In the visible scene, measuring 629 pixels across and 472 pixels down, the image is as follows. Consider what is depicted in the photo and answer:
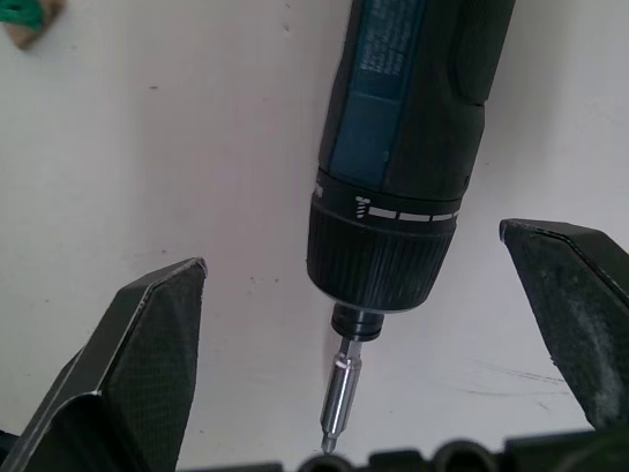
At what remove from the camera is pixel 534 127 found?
0.406ft

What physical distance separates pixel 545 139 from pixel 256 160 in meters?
0.09

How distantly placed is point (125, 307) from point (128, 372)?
13 millimetres

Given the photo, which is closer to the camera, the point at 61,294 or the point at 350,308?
the point at 350,308

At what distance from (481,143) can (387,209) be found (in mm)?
41

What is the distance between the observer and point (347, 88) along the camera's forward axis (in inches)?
4.23

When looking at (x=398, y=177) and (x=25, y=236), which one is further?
(x=25, y=236)

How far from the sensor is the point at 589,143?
0.400 feet

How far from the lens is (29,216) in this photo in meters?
0.18

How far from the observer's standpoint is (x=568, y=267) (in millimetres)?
78

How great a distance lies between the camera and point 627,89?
0.383ft

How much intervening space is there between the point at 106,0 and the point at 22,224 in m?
0.10

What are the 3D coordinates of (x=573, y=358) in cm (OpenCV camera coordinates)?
(4.5, 2.1, 7.8)

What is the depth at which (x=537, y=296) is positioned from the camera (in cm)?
9.0

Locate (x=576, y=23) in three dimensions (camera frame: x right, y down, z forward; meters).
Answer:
(0.070, -0.056, 0.115)

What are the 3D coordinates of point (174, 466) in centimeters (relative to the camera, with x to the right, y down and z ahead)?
(-2.3, 3.9, 7.6)

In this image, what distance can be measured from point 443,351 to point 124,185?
12.8 cm

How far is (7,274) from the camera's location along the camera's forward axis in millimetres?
197

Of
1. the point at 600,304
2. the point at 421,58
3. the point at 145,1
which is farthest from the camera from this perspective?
the point at 145,1

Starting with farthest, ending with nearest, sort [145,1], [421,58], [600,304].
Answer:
[145,1] > [421,58] > [600,304]

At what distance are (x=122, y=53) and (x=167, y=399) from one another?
12.5 centimetres

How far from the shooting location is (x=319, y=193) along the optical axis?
120mm
